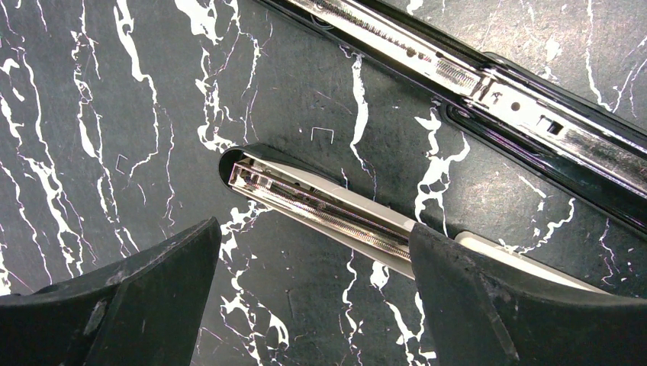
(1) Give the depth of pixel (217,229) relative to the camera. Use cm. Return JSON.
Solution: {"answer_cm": 15.0}
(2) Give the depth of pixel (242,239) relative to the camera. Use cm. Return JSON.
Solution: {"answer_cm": 22.5}
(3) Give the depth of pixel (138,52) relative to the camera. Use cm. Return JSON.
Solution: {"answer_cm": 20.6}
